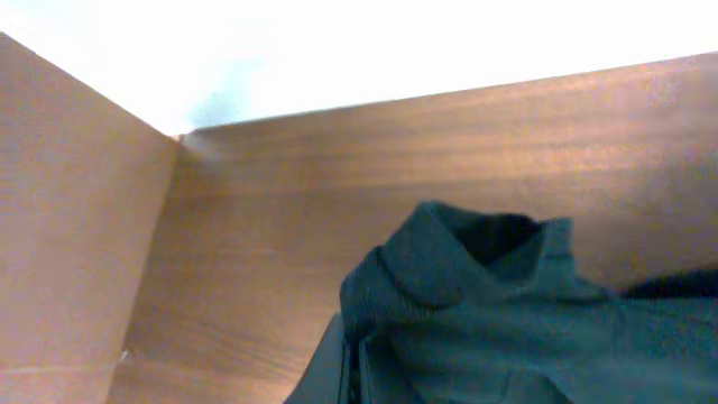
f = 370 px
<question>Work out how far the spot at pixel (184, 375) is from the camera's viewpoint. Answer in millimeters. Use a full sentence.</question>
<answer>The estimated depth of the spot at pixel (184, 375) from the camera is 534mm.</answer>
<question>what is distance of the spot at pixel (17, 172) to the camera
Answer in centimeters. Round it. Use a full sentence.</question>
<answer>The estimated depth of the spot at pixel (17, 172) from the camera is 48cm.</answer>
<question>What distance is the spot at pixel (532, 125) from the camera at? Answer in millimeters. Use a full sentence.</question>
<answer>Measured from the camera, the spot at pixel (532, 125) is 482mm away.</answer>
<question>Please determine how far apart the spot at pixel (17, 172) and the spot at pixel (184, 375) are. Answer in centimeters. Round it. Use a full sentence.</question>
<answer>A string stretched from the spot at pixel (17, 172) to the spot at pixel (184, 375) would measure 36cm.</answer>
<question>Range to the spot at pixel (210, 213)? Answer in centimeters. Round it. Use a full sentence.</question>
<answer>Looking through the camera, the spot at pixel (210, 213) is about 64cm away.</answer>
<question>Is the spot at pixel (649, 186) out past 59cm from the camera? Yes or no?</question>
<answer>No.</answer>
